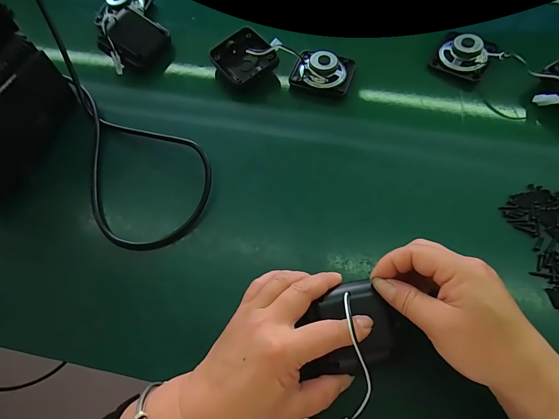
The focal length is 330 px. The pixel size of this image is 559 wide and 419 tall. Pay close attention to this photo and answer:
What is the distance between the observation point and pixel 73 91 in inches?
14.81

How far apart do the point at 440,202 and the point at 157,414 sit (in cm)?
30.0

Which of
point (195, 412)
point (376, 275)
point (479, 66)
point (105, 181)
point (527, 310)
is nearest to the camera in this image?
point (195, 412)

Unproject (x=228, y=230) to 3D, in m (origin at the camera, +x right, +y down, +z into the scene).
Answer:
(-0.049, 0.020, 0.313)

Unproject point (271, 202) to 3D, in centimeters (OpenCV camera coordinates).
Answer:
(-0.8, -0.7, 32.3)

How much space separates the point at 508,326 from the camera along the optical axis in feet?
0.62

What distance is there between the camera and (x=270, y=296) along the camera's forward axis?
0.24 meters

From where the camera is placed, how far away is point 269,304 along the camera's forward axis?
0.24m

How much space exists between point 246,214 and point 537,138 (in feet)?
1.11

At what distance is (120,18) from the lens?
400 mm

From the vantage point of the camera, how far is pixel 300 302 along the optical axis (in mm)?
242

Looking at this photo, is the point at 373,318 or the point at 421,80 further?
the point at 421,80

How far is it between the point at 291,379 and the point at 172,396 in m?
0.08

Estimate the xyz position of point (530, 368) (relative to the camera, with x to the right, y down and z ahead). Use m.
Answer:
(0.144, 0.091, 0.183)

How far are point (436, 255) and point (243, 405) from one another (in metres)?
0.16

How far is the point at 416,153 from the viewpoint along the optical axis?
1.143ft

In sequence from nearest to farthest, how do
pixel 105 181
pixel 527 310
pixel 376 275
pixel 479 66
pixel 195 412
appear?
pixel 195 412, pixel 376 275, pixel 527 310, pixel 105 181, pixel 479 66

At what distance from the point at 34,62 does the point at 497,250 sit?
0.49m

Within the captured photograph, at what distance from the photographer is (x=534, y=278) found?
28.5 centimetres

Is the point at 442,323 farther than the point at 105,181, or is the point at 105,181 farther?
the point at 105,181

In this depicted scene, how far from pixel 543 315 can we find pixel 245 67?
41.1 centimetres

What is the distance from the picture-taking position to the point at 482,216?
31.2cm
